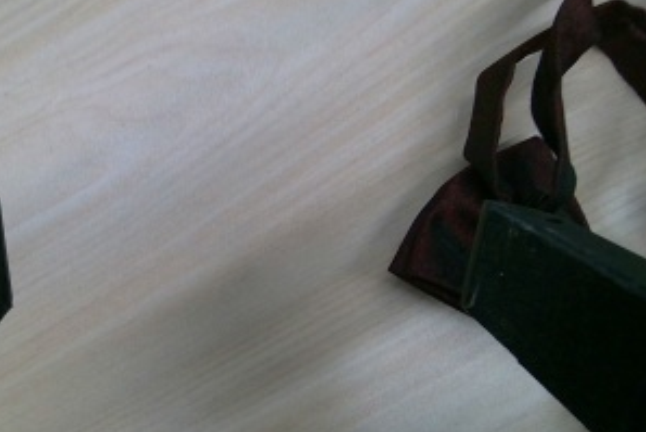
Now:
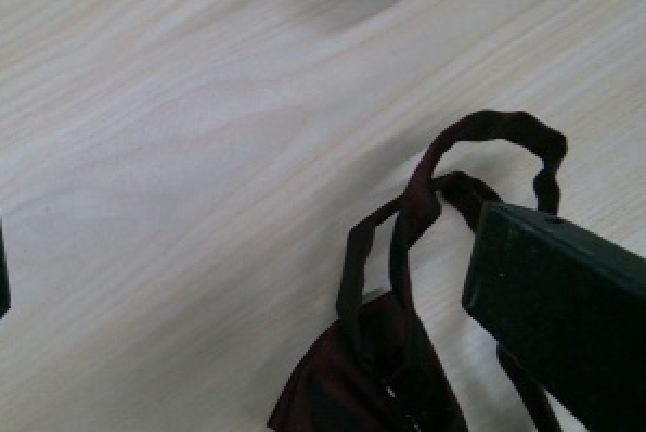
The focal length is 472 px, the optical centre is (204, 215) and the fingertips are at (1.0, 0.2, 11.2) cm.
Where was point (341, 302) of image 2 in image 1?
[470, 151]
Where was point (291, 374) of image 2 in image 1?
[414, 220]
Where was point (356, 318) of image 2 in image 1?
[494, 161]
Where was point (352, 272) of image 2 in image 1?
[482, 121]
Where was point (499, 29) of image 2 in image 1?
out of view
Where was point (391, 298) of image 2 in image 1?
[538, 142]
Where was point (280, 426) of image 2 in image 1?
[403, 268]
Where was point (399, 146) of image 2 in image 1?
out of view
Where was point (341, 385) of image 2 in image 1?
[469, 230]
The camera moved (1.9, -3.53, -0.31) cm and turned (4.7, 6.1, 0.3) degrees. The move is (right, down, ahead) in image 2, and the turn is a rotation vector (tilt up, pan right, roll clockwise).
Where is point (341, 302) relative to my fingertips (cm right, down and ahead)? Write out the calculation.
Same point in image 1: (470, 151)
Lens distortion: small
Without the rotation = (470, 151) rotated by (-4.7, -6.1, -0.3) degrees = (405, 191)
Disparity in y = 191 - 302 = -111 px
Pixels from centre = 191 - 215 = -24 px
Depth = (focal length · move down - pixels from centre · move ahead) / disparity = (472 · (-3.53) - (-24) · (-0.31)) / (-111) = (-1666.16 - 7.44) / (-111) = -1673.6 / (-111) = 15.1 cm
Right of the camera = (x - centre x) · depth / focal length = (341 - 204) · 15.1 / 472 = 4.4 cm
Down from the camera = (y - centre y) · depth / focal length = (302 - 215) · 15.1 / 472 = 2.8 cm
From the fingertips = (right, down, depth) - fingertips = (4.4, 2.8, 15.1) - (1.0, 0.2, 11.2) = (3.4, 2.6, 3.9) cm
Between the fingers? no
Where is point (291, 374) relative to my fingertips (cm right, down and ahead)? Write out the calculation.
Same point in image 1: (414, 220)
Lens distortion: small
Without the rotation = (414, 220) rotated by (-4.7, -6.1, -0.3) degrees = (357, 257)
Disparity in y = 257 - 374 = -117 px
Pixels from centre = 257 - 215 = 42 px
Depth = (focal length · move down - pixels from centre · move ahead) / disparity = (472 · (-3.53) - 42 · (-0.31)) / (-117) = (-1666.16 - (-13.02)) / (-117) = -1653.14 / (-117) = 14.1 cm
Right of the camera = (x - centre x) · depth / focal length = (291 - 204) · 14.1 / 472 = 2.6 cm
Down from the camera = (y - centre y) · depth / focal length = (374 - 215) · 14.1 / 472 = 4.7 cm
From the fingertips = (right, down, depth) - fingertips = (2.6, 4.7, 14.1) - (1.0, 0.2, 11.2) = (1.6, 4.5, 2.9) cm
Between the fingers? no
